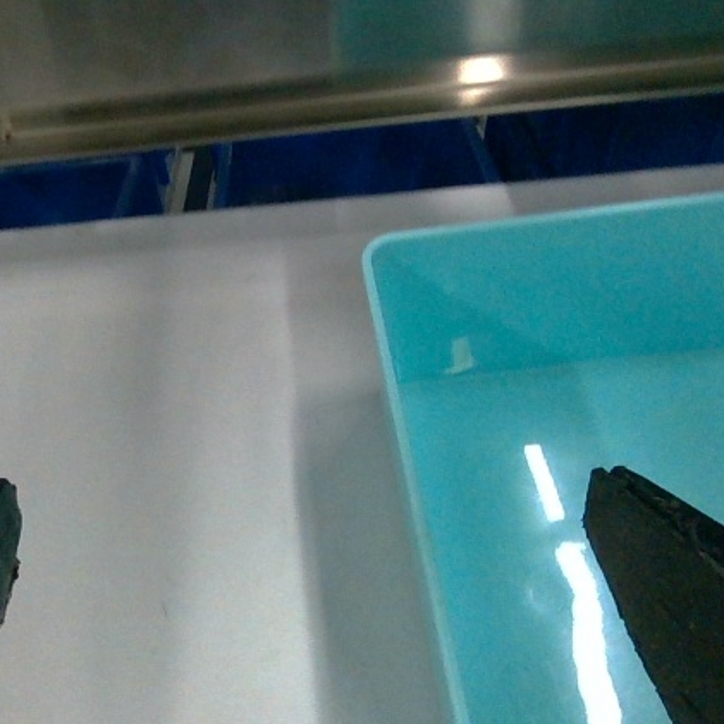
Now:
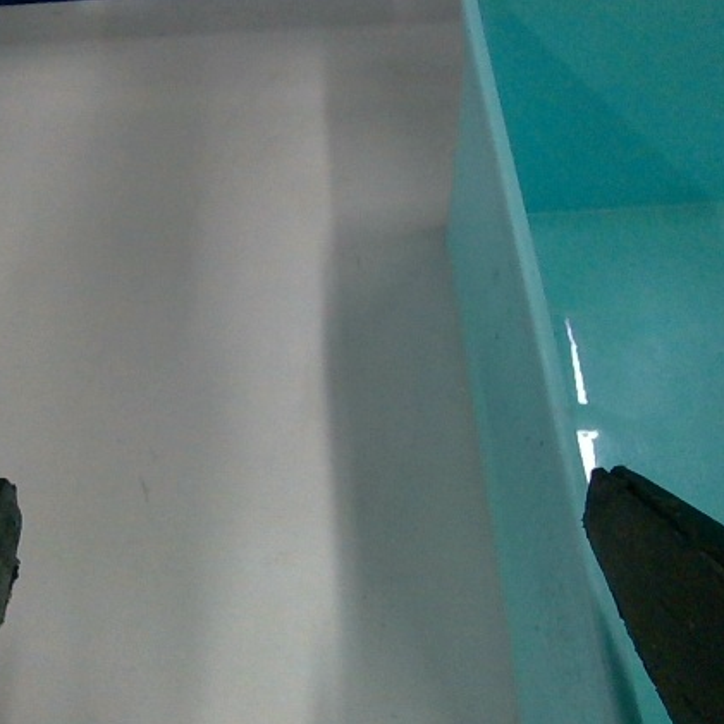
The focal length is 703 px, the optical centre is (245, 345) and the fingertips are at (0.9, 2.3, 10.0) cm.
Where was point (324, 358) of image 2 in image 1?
[296, 497]
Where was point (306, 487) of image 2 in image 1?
[287, 599]
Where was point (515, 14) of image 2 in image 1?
[400, 264]
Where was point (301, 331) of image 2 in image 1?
[277, 476]
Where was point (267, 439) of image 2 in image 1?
[255, 562]
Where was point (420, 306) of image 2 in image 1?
[368, 454]
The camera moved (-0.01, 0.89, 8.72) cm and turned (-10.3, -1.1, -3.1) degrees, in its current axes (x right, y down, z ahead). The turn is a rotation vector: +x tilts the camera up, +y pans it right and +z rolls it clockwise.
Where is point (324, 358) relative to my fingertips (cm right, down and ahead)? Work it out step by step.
Same point in image 1: (296, 497)
Lens distortion: small
With the camera's turn undone = (296, 497) rotated by (10.3, 1.1, 3.1) degrees = (304, 371)
Parallax in x = 304 - 324 = -20 px
Pixels from centre = 304 - 245 = 59 px
Depth = (focal length * move right - pixels from centre * move ahead) / parallax = (703 * (-0.01) - 59 * 8.72) / (-20) = (-7.03 - 514.48) / (-20) = -521.51 / (-20) = 26.1 cm
Right of the camera = (x - centre x) * depth / focal length = (324 - 245) * 26.1 / 703 = 2.9 cm
Down from the camera = (y - centre y) * depth / focal length = (358 - 345) * 26.1 / 703 = 0.5 cm
Offset = (right, down, depth) - fingertips = (2.9, 0.5, 26.1) - (0.9, 2.3, 10.0) = (2.0, -1.8, 16.1) cm
Is that point where the fingertips would close? no
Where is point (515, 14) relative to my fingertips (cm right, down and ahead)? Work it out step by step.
Same point in image 1: (400, 264)
Lens distortion: small
With the camera's turn undone = (400, 264) rotated by (10.3, 1.1, 3.1) degrees = (428, 141)
Parallax in y = 141 - 14 = 127 px
Pixels from centre = 141 - 345 = -204 px
Depth = (focal length * move down - pixels from centre * move ahead) / parallax = (703 * 0.89 - (-204) * 8.72) / 127 = (625.67 - (-1778.88)) / 127 = 2404.55 / 127 = 18.9 cm
Right of the camera = (x - centre x) * depth / focal length = (515 - 245) * 18.9 / 703 = 7.3 cm
Down from the camera = (y - centre y) * depth / focal length = (14 - 345) * 18.9 / 703 = -8.9 cm
Offset = (right, down, depth) - fingertips = (7.3, -8.9, 18.9) - (0.9, 2.3, 10.0) = (6.4, -11.2, 8.9) cm
Is that point where the fingertips would close? no
